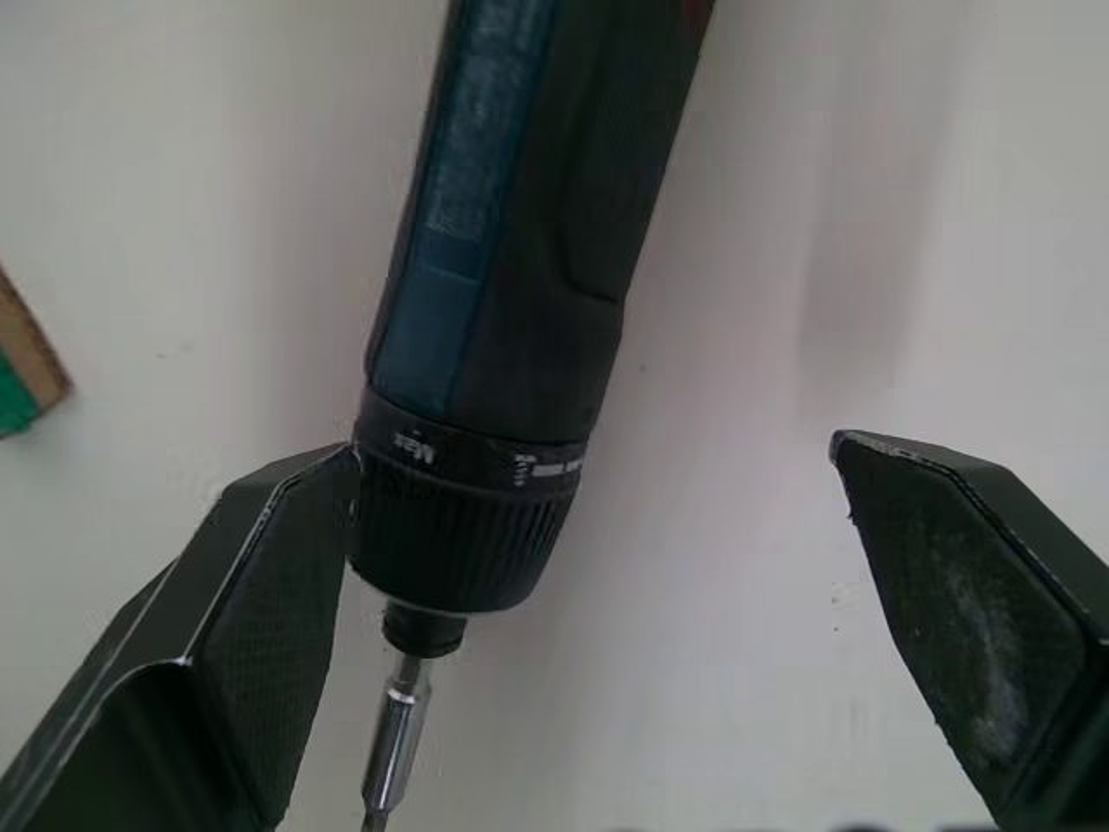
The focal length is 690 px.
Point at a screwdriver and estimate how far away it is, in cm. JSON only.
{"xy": [557, 104], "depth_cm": 9.7}
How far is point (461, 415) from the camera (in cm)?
10.7
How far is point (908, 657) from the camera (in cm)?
8.4
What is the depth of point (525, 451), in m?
0.111
